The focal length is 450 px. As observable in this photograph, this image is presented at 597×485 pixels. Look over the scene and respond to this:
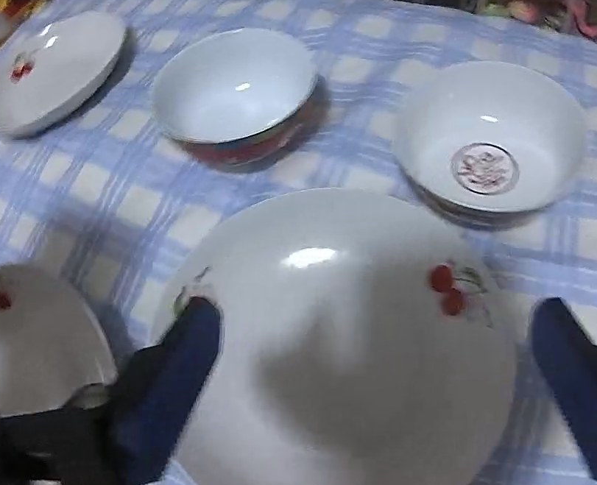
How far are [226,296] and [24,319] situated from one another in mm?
158

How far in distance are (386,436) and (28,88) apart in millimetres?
472

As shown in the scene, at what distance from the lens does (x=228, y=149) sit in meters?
0.263

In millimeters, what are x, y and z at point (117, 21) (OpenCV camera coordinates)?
(-197, -217, 405)

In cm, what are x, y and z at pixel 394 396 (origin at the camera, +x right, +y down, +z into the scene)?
(4.7, 8.2, 22.7)

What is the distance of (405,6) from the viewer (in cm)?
37.5

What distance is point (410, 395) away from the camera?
8.84 inches

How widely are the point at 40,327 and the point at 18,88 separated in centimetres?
30.0

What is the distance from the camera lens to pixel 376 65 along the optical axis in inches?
13.26

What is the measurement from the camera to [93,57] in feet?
1.372

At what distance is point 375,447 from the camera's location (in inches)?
8.47

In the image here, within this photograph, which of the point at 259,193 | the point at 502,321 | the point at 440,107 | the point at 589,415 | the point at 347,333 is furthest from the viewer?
the point at 259,193

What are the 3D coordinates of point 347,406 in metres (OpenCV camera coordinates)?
(0.023, 0.088, 0.230)

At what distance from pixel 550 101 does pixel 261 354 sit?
0.230m

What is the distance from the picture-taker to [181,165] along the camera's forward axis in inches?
12.67

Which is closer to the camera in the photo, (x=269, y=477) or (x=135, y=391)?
(x=135, y=391)

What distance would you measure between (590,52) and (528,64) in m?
0.073

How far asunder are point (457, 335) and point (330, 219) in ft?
0.318

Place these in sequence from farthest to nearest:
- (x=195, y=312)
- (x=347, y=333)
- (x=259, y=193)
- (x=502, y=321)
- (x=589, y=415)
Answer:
(x=259, y=193) > (x=347, y=333) > (x=502, y=321) > (x=195, y=312) > (x=589, y=415)

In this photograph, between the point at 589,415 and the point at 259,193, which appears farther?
the point at 259,193

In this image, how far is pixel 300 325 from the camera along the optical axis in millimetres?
254

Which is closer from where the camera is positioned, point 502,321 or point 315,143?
point 502,321

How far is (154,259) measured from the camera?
29.0cm
